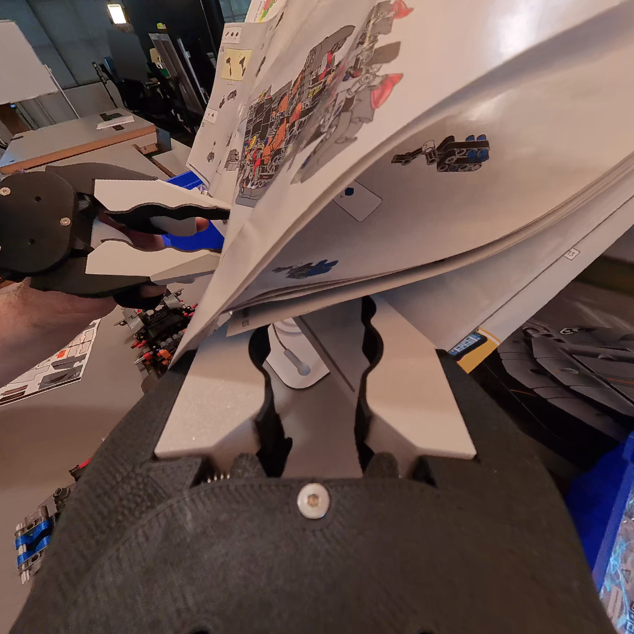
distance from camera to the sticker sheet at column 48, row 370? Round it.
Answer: 16 in
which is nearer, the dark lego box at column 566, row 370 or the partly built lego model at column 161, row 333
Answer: the dark lego box
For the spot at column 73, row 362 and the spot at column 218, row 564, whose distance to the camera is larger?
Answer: the spot at column 73, row 362
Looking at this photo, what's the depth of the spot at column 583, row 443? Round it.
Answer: 9 in
